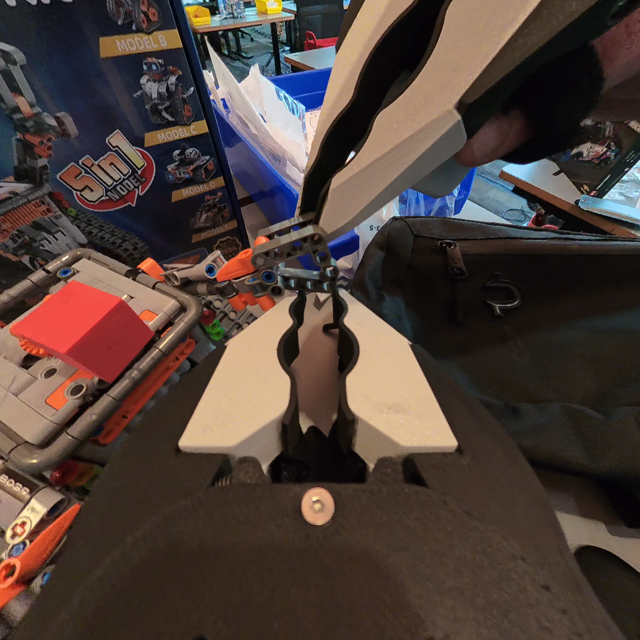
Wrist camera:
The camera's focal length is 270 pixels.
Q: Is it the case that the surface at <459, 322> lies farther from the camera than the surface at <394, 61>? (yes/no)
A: yes
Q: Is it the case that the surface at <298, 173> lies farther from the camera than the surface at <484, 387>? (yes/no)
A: yes
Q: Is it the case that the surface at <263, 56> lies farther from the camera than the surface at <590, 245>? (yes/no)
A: yes
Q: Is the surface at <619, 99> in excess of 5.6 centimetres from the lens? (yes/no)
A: yes
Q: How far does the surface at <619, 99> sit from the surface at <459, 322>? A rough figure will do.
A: approximately 14 centimetres
